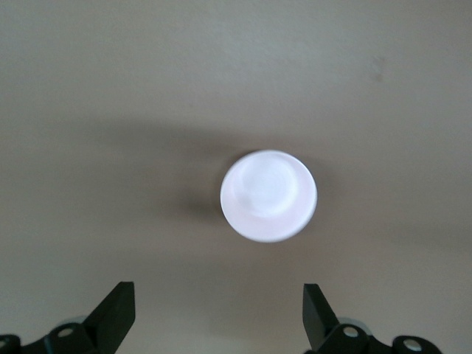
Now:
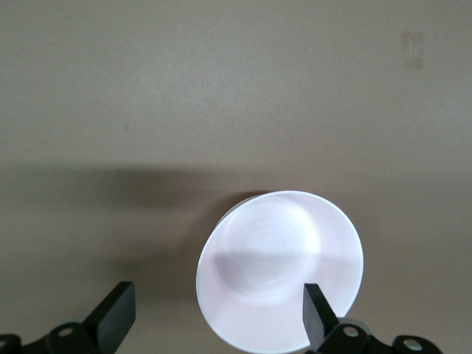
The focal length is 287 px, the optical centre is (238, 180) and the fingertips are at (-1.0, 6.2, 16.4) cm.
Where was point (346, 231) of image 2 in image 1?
[310, 183]
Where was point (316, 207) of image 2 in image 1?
[296, 165]
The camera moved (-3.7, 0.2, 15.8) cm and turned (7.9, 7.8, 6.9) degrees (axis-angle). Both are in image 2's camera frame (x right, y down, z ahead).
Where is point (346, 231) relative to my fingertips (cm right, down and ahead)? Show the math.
Match in image 1: (310, 183)
Lens distortion: small
With the camera's turn undone = (310, 183) rotated by (-7.9, -7.8, -6.9) degrees = (272, 216)
Parallax in x = 272 - 346 = -74 px
Pixels from centre = 272 - 238 = 34 px
Depth = (focal length * move right - pixels from centre * move ahead) / parallax = (287 * (-3.7) - 34 * 15.8) / (-74) = (-1061.9 - 537.2) / (-74) = -1599.1 / (-74) = 21.6 cm
Right of the camera = (x - centre x) * depth / focal length = (346 - 238) * 21.6 / 287 = 8.1 cm
Down from the camera = (y - centre y) * depth / focal length = (231 - 180) * 21.6 / 287 = 3.8 cm
From the fingertips = (right, down, depth) - fingertips = (8.1, 3.8, 21.6) - (-1.0, 6.2, 16.4) = (9.1, -2.4, 5.2) cm
If I closed now, would that point be between the fingertips? no
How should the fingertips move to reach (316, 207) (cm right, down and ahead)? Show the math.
Match in image 1: (296, 165)
Lens distortion: small
With the camera's turn undone = (296, 165) rotated by (-7.9, -7.8, -6.9) degrees = (256, 200)
Parallax in x = 256 - 316 = -60 px
Pixels from centre = 256 - 238 = 18 px
Depth = (focal length * move right - pixels from centre * move ahead) / parallax = (287 * (-3.7) - 18 * 15.8) / (-60) = (-1061.9 - 284.4) / (-60) = -1346.3 / (-60) = 22.4 cm
Right of the camera = (x - centre x) * depth / focal length = (316 - 238) * 22.4 / 287 = 6.1 cm
Down from the camera = (y - centre y) * depth / focal length = (207 - 180) * 22.4 / 287 = 2.1 cm
From the fingertips = (right, down, depth) - fingertips = (6.1, 2.1, 22.4) - (-1.0, 6.2, 16.4) = (7.1, -4.1, 6.0) cm
If I closed now, would that point be between the fingertips? no
